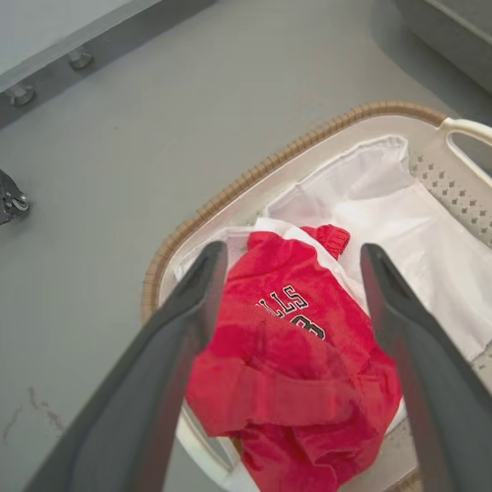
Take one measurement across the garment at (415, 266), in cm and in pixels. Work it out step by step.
True size ≈ 21.1 cm
Opposite edges: (323, 166), (487, 344)
Size in pixels = √((487 - 323)² + (344 - 166)²) = 242 px
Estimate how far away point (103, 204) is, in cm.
43.8
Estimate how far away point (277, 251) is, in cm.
29.8
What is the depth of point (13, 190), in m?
0.413
